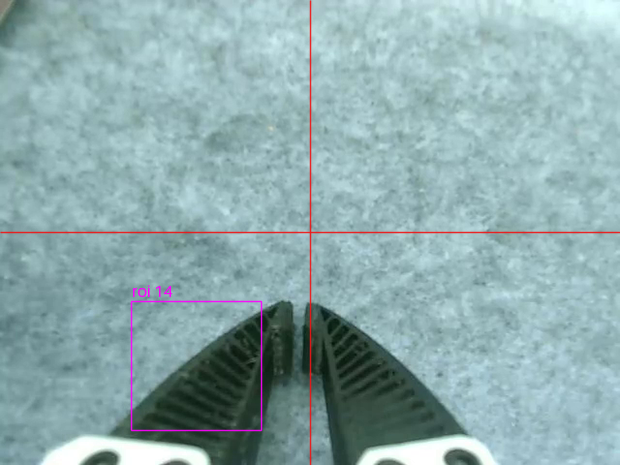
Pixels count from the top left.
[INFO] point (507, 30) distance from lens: 127 millimetres.
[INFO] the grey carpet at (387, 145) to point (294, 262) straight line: 42 millimetres.
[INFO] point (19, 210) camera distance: 112 millimetres.
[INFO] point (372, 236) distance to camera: 122 millimetres.
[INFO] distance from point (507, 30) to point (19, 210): 142 millimetres.
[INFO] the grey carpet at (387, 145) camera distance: 122 millimetres.
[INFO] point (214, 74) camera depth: 117 millimetres.
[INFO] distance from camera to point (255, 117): 118 millimetres.
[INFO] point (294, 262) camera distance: 119 millimetres.
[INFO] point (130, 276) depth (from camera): 114 millimetres.
